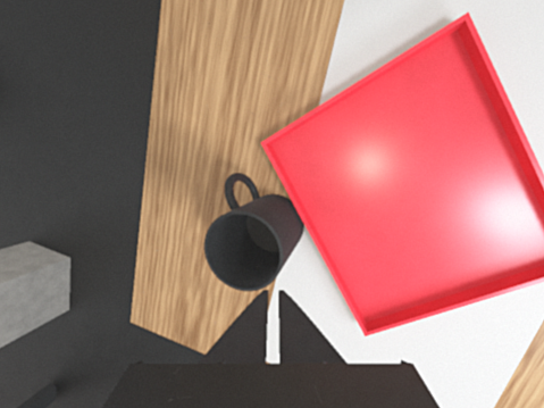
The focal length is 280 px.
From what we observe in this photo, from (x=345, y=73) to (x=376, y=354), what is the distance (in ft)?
1.194

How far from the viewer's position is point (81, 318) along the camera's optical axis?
1.629 meters

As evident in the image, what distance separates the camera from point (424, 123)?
0.303 m

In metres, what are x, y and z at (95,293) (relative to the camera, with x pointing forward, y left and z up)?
(1.556, 0.981, -0.508)

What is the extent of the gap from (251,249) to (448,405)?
33.5 centimetres

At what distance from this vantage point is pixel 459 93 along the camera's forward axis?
0.289 meters

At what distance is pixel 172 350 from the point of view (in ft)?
4.832

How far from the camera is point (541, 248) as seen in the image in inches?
11.41

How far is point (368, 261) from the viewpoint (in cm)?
34.6

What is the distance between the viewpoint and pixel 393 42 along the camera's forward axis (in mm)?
301

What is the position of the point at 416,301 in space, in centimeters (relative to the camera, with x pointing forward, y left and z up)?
(33.8, -18.2, -12.4)

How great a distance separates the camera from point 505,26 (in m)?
0.271

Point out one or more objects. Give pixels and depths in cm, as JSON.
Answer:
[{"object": "mug", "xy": [249, 240], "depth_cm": 37.9}, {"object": "tray", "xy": [424, 186], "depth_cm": 31.3}]

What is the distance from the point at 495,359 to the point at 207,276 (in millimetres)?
397

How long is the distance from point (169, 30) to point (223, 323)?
0.424 metres
